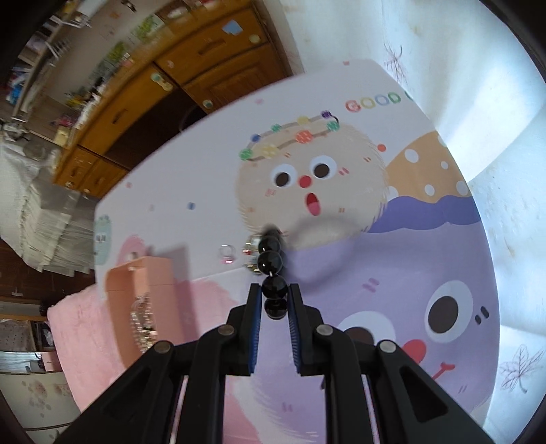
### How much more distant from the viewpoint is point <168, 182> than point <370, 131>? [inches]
About 3.6 inches

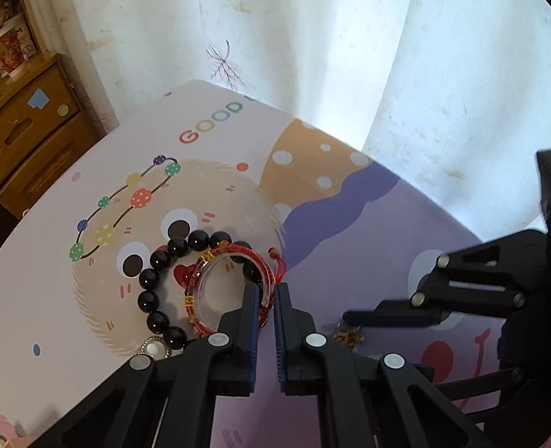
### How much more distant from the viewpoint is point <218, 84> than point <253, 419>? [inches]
About 6.3 inches

